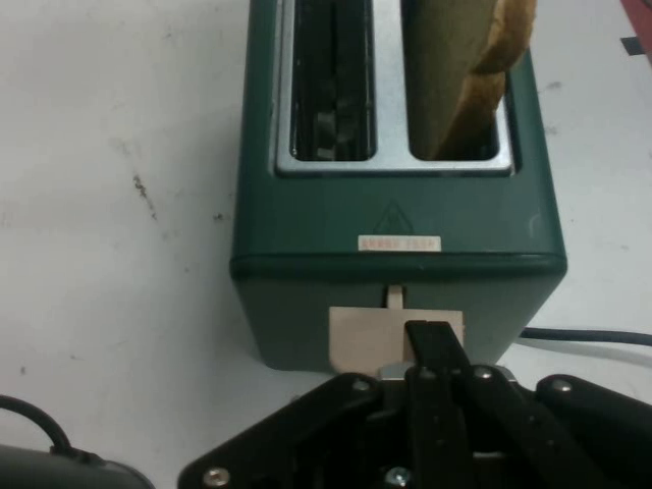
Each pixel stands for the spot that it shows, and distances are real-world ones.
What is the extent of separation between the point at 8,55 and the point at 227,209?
0.228 meters

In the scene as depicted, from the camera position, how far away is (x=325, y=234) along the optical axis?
0.226 metres

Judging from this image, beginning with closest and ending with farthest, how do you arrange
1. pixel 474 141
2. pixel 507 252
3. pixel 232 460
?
pixel 232 460 < pixel 507 252 < pixel 474 141

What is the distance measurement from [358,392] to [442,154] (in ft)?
0.501

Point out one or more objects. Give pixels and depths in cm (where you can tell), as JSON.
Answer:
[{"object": "toaster", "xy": [396, 214], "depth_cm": 22.9}, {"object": "lever", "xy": [356, 336]}, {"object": "bread", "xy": [464, 83], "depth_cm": 23.8}]

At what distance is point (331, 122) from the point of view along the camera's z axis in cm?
34.5

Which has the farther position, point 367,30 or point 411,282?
point 367,30

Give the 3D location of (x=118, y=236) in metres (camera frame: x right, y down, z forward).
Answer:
(-0.139, -0.005, 0.413)

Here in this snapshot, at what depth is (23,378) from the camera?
1.231 ft

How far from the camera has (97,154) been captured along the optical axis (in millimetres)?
442

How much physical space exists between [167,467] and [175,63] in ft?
0.965

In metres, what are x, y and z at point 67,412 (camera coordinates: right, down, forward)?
(-0.152, 0.099, 0.365)

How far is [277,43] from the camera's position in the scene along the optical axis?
0.264m

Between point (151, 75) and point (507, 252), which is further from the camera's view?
point (151, 75)

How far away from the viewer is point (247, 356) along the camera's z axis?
1.233 feet

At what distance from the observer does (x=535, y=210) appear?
231mm

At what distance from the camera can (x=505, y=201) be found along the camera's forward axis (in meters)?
0.232

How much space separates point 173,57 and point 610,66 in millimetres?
330
